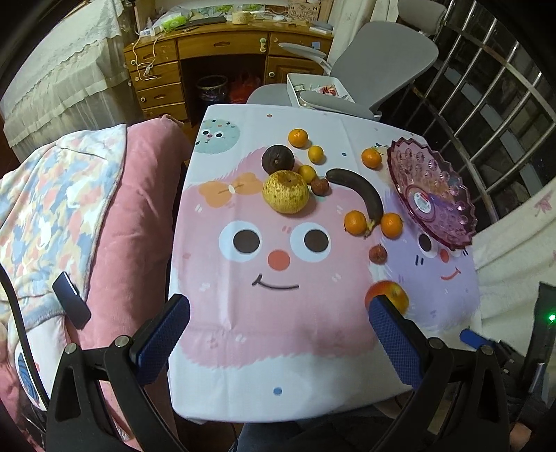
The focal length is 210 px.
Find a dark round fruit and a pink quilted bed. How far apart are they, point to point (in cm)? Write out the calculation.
Dark round fruit: at (278, 159), depth ≈ 32.3 cm
Pink quilted bed: at (134, 232), depth ≈ 46.6 cm
Difference across the image ≈ 38.6 cm
Depth difference = 46.6 − 32.3 = 14.3 cm
Straight-line distance = √(difference across the image² + depth difference²) = √(38.6² + 14.3²) = 41.2 cm
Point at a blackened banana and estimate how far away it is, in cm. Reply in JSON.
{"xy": [360, 191], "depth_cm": 38.2}
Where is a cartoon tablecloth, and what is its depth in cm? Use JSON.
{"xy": [264, 334], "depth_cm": 28.3}
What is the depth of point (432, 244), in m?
0.37
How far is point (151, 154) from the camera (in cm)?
53.5
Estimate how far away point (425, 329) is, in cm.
30.2
